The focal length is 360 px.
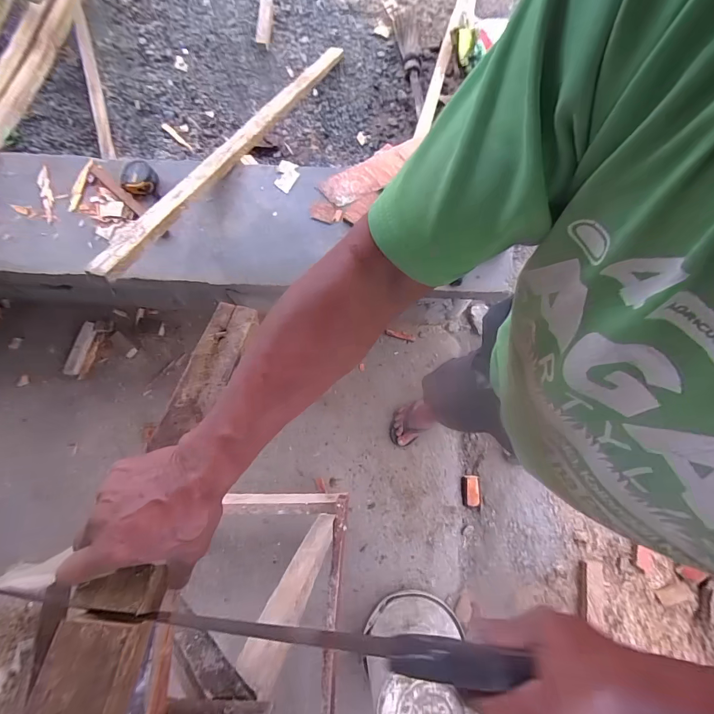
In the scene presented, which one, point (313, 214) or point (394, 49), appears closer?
point (313, 214)

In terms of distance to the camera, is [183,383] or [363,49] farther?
[363,49]

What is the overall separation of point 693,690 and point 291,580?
1.894 ft

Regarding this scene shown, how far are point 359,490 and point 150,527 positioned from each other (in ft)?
3.386

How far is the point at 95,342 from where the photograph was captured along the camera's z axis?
1365 millimetres

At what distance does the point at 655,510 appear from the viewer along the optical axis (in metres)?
0.252

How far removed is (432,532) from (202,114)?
1.770 metres

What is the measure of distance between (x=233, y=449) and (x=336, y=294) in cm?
14.2

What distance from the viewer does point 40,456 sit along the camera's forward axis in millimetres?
1259

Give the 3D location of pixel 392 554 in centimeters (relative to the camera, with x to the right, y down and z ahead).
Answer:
(11.5, 64.9, 118.3)

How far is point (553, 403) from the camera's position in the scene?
0.920ft

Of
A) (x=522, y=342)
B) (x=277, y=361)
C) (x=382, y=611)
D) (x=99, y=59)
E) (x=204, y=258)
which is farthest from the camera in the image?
(x=99, y=59)

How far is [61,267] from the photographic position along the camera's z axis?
90.7 cm

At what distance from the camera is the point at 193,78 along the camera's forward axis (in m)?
1.420

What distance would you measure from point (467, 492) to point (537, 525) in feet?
0.818

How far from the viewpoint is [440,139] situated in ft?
0.698

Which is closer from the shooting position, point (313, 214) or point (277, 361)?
point (277, 361)

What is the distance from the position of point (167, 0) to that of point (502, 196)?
1.983 m

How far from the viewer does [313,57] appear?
1446 mm

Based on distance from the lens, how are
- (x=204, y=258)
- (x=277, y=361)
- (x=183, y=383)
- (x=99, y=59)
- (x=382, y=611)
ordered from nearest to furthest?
(x=277, y=361) → (x=183, y=383) → (x=204, y=258) → (x=382, y=611) → (x=99, y=59)

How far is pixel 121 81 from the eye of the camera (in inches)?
54.13

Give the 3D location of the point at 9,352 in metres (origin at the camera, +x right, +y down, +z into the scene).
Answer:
(-1.298, -0.015, 1.342)

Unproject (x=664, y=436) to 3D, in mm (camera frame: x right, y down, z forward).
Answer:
(185, 48, 217)
